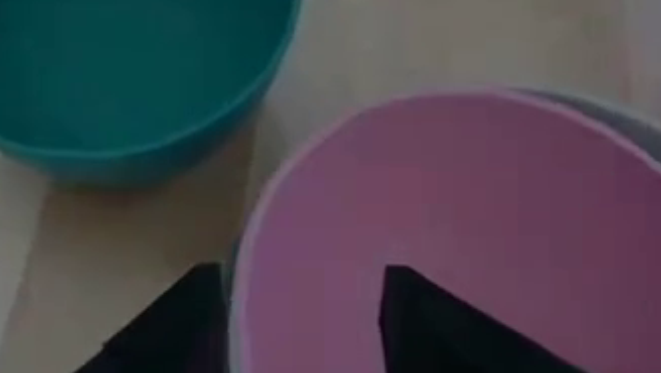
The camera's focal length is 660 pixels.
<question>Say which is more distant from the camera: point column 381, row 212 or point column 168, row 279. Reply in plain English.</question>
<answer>Point column 168, row 279 lies farther out.</answer>
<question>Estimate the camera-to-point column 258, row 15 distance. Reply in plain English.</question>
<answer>It's 286 mm away.</answer>
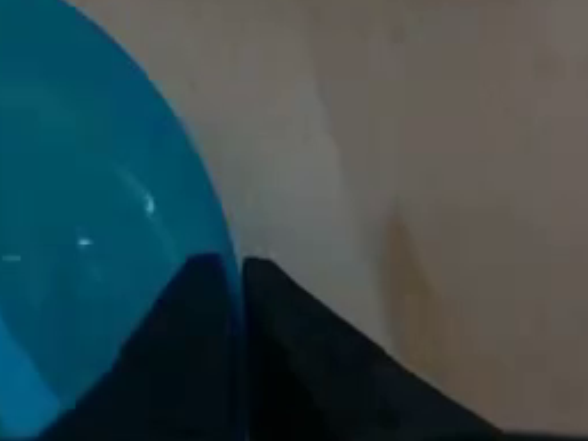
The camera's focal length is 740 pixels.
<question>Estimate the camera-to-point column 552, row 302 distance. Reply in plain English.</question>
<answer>It's 149 mm away.</answer>
